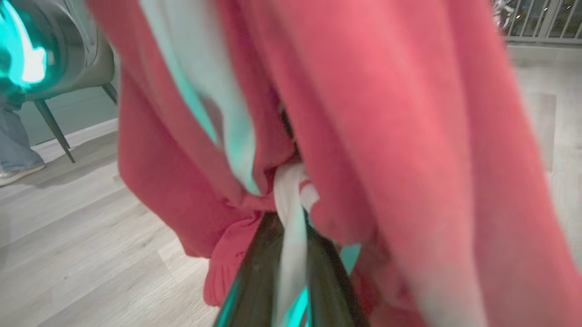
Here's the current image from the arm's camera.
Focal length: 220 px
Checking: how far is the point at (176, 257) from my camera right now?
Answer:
865 mm.
